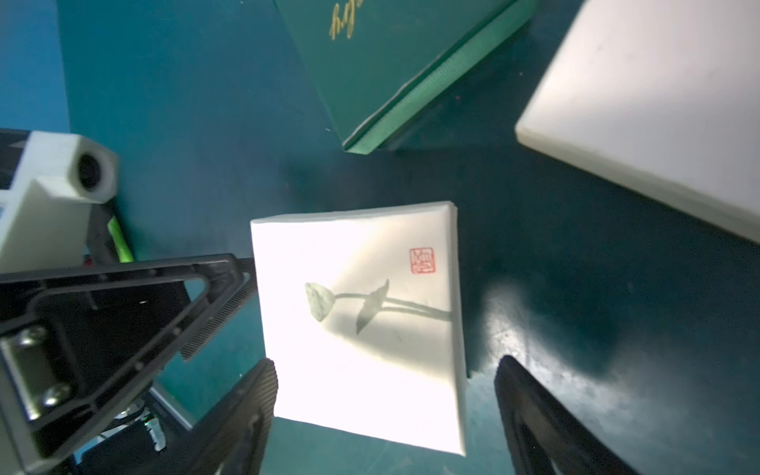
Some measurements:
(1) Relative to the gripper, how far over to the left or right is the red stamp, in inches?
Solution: right 0.6
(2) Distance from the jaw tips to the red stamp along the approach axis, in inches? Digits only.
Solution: 0.6
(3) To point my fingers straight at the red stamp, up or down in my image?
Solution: up
